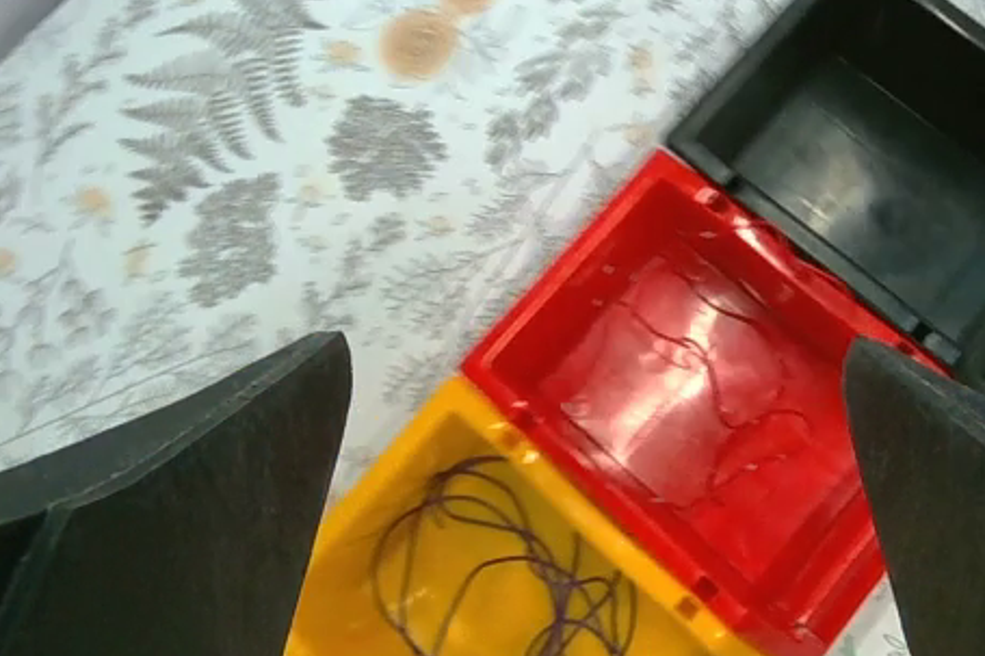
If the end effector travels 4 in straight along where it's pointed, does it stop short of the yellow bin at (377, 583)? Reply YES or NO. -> NO
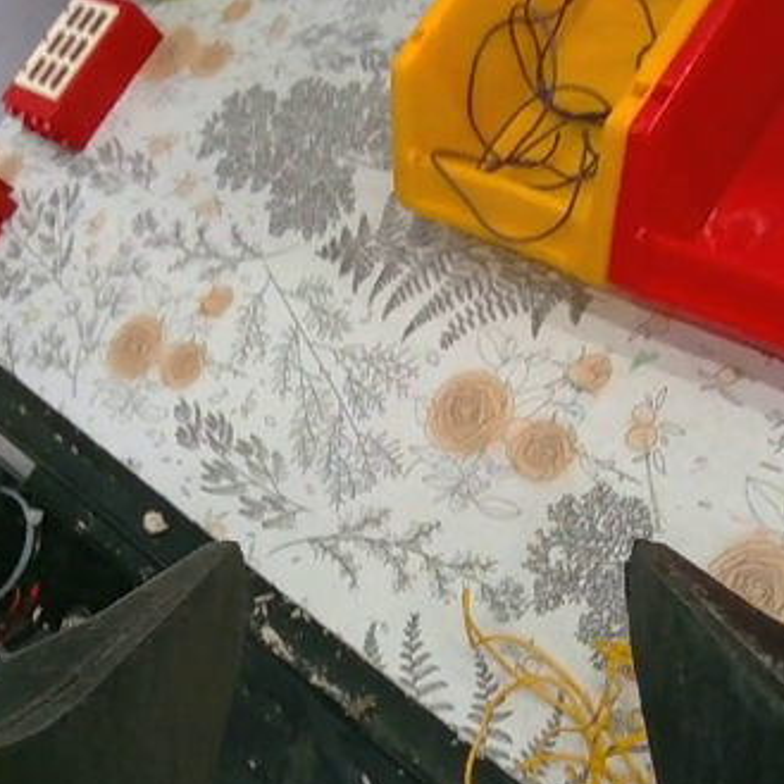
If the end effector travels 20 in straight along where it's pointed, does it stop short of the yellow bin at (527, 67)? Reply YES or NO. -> NO
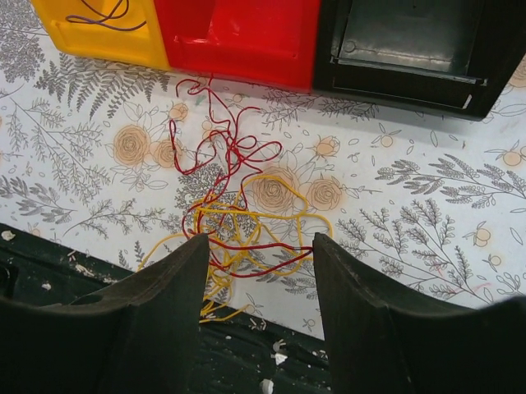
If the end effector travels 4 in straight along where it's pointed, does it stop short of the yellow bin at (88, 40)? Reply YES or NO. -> YES
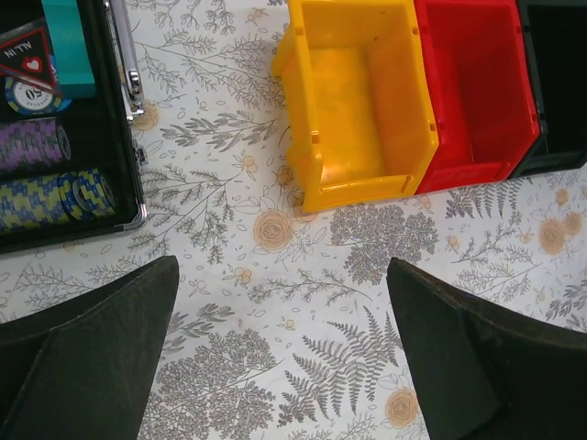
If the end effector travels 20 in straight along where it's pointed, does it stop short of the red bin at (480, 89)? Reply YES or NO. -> NO
